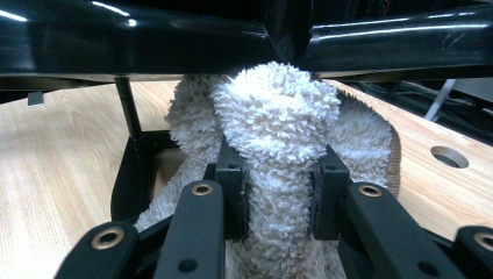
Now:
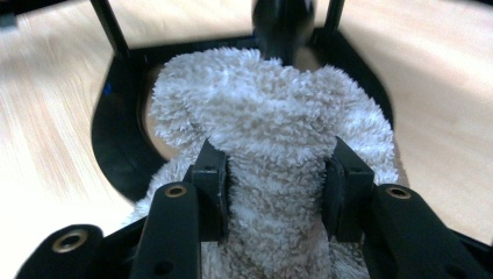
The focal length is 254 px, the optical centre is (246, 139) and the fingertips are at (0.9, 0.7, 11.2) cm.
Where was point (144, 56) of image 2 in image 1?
[154, 143]
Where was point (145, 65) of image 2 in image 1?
[154, 150]
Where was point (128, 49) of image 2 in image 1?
[141, 132]
